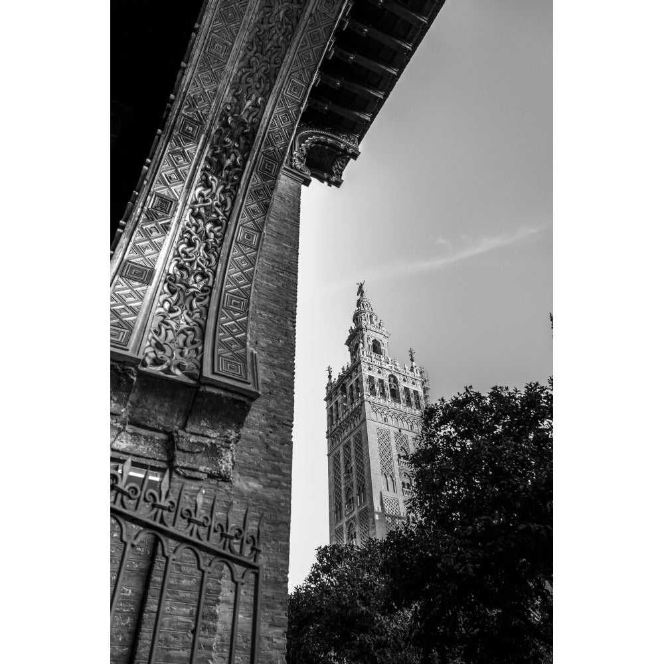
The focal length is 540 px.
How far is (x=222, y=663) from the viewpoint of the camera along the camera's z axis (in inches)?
127

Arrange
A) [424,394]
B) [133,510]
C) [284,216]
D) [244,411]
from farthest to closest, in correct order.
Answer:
1. [424,394]
2. [284,216]
3. [244,411]
4. [133,510]

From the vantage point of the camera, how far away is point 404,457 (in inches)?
533

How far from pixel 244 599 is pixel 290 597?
58.9 ft

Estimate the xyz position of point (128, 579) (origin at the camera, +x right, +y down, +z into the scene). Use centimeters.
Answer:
(-127, 154, 336)

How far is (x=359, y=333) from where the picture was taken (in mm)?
60000

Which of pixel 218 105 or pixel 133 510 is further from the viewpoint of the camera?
pixel 218 105

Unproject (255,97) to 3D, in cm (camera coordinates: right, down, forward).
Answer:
(-73, -226, 521)

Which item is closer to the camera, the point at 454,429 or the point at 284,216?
the point at 284,216

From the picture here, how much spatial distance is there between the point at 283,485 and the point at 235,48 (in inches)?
159

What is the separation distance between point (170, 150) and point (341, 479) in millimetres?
54884

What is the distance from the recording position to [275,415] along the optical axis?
14.5ft

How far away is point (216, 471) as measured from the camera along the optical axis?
3.76 m

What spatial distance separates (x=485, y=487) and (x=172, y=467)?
8.42m

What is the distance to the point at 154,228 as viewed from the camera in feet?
14.3

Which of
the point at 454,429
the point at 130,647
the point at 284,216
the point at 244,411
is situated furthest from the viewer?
the point at 454,429

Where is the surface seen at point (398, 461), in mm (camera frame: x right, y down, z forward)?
(6351, 12291, 51375)

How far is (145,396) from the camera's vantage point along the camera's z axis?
375cm

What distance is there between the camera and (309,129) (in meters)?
6.59

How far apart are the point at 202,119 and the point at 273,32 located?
4.23 feet

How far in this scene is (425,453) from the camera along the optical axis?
12.8 m

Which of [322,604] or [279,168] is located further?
[322,604]

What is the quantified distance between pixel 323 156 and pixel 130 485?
5.40 metres
